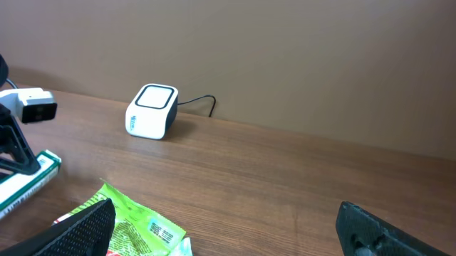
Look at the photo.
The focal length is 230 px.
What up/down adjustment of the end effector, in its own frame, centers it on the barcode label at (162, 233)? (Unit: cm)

Shift 14.9 cm down.

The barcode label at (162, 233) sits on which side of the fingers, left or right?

Left, judging by the image.

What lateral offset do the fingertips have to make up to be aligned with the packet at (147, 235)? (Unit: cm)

Roughly 8.8 cm left for the packet at (147, 235).

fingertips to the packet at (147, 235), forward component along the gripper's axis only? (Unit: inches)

4.4 in more.

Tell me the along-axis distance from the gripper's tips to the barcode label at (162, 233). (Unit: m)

About 0.116 m, forward only.

